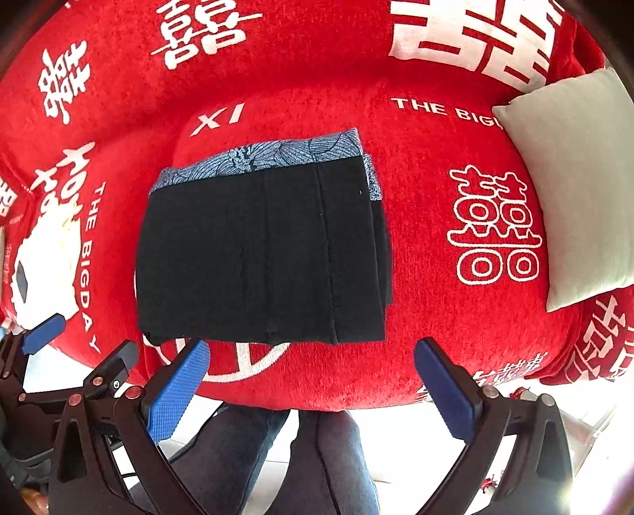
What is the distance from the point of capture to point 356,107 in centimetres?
28.2

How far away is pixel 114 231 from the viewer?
0.295 metres

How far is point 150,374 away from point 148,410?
0.312m

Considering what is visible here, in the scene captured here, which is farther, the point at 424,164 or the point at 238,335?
the point at 424,164

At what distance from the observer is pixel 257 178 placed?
0.204 m

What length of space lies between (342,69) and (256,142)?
17.1 cm

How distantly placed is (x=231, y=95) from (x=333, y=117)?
0.579 feet

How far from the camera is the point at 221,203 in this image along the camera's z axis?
0.205 m

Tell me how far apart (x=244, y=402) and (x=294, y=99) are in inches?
17.08

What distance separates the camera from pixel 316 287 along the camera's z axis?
0.186 metres

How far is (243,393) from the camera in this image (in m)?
0.270

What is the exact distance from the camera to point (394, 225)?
0.252 meters

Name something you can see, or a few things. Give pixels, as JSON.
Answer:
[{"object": "grey cushion", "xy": [575, 186]}]

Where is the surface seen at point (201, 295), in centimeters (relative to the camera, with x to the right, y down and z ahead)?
(-9.8, 2.3, 19.8)

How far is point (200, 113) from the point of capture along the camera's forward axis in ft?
1.042

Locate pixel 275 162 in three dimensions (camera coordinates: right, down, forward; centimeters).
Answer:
(-3.3, -9.4, 19.8)

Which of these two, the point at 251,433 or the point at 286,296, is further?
the point at 251,433
